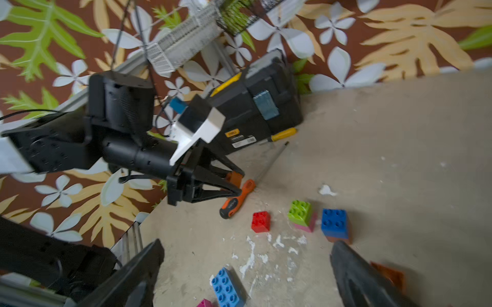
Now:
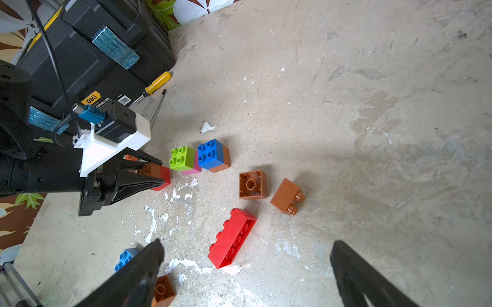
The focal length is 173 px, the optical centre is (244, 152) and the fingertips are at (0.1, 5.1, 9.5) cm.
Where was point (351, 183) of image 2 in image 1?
out of view
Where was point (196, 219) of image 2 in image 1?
[298, 281]
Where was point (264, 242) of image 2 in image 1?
out of view
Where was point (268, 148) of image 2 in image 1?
[411, 248]
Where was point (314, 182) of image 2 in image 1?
out of view
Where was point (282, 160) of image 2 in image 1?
[432, 272]
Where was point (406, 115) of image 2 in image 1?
out of view
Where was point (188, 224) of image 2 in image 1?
[288, 280]
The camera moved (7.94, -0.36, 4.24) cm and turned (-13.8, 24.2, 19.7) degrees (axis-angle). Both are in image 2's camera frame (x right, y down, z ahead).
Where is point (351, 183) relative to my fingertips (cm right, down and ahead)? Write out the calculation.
Match in image 1: out of view, so can't triangulate
Depth by eye ≈ 19.4 cm
Right of the camera ≈ 11.9 cm
Down from the camera ≈ 3.2 cm
From the fingertips = (right, down, depth) - fingertips = (11.9, 3.2, 19.4) - (0.1, 5.1, 9.5) = (11.8, -1.9, 9.9) cm
Between the fingers? no
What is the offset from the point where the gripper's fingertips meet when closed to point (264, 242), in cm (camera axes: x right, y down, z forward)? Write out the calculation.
Match in image 1: out of view, so can't triangulate
Depth by eye ≈ 21.3 cm
Right of the camera ≈ 2.5 cm
Down from the camera ≈ 10.3 cm
From the fingertips = (right, down, depth) - fingertips = (2.5, 10.3, 21.3) - (0.1, 5.1, 9.5) = (2.4, 5.2, 11.8) cm
Between the fingers? no
